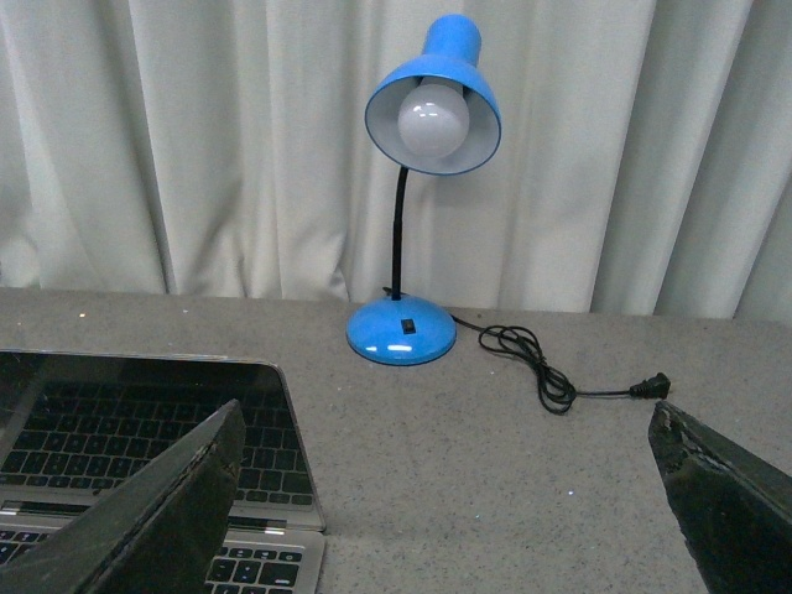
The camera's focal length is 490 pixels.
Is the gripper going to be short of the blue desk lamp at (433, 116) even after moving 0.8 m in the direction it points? no
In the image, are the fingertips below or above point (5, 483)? above
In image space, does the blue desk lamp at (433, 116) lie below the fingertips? no
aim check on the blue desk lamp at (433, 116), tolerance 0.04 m yes
